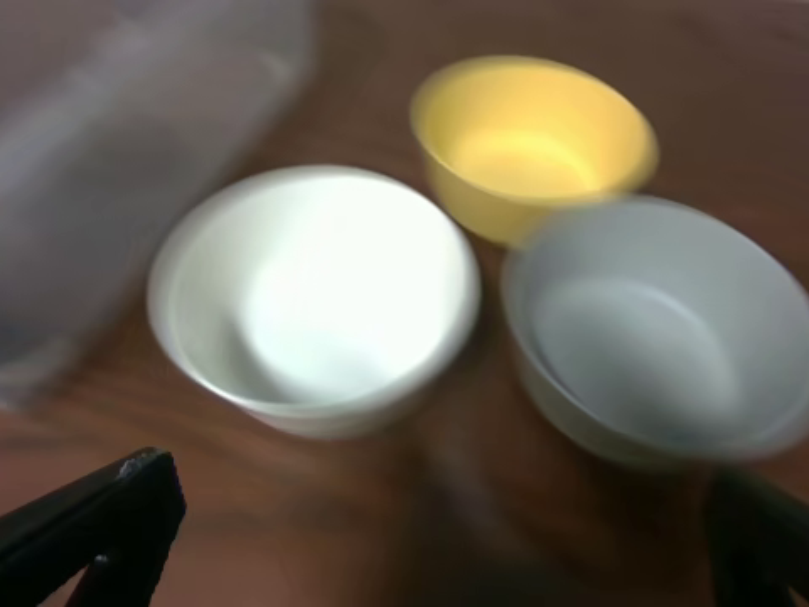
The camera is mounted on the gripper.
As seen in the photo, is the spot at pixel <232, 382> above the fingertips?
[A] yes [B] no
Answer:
[A] yes
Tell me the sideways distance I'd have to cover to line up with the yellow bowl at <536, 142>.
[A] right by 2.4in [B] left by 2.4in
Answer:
[A] right by 2.4in
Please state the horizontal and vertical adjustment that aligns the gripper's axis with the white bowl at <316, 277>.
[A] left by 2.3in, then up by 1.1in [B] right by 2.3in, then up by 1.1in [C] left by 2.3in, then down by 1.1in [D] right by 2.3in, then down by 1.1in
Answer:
[C] left by 2.3in, then down by 1.1in
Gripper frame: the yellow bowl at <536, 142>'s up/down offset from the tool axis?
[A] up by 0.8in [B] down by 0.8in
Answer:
[A] up by 0.8in
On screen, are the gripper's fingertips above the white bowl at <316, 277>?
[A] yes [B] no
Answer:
[B] no
